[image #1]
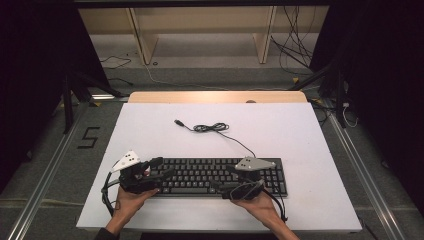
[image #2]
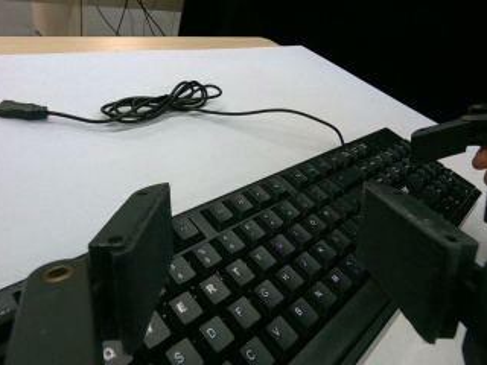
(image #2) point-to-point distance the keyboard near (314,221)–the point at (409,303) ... 16 centimetres
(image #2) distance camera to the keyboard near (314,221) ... 24 centimetres
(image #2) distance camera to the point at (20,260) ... 18 centimetres
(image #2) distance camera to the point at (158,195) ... 9 centimetres
